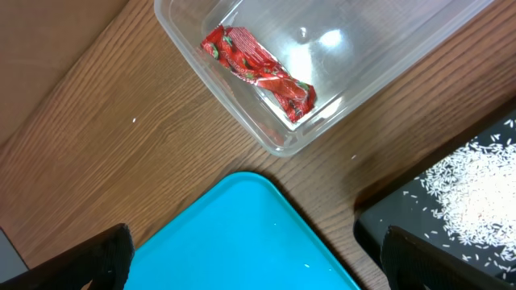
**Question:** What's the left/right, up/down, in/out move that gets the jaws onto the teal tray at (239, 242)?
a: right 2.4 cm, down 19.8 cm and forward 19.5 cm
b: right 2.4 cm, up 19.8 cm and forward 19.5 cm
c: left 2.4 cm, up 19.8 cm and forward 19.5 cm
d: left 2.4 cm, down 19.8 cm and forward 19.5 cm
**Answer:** d

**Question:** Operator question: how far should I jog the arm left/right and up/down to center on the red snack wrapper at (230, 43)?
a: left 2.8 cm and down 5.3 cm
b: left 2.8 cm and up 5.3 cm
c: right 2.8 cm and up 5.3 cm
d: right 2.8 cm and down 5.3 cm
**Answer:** b

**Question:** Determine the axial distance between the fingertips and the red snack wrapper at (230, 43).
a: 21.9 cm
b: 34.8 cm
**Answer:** a

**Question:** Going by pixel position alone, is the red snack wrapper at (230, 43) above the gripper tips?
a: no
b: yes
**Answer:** b

